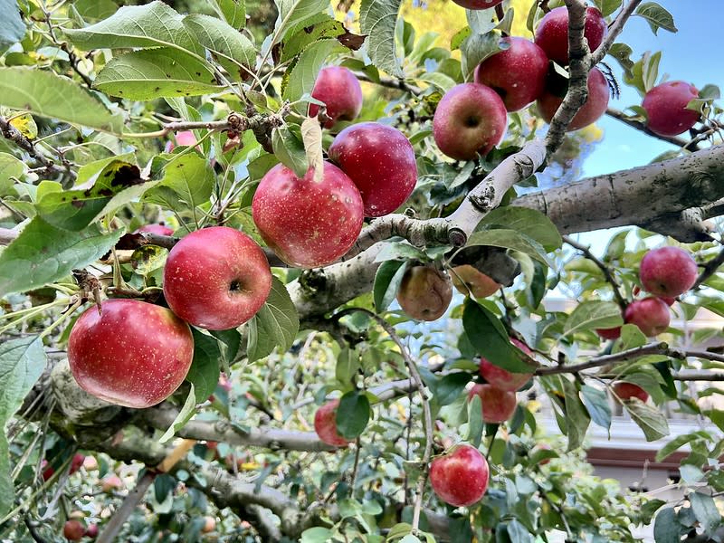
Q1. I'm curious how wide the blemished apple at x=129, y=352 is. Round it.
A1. roughly 3 in

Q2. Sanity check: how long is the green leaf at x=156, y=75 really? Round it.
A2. roughly 3 in

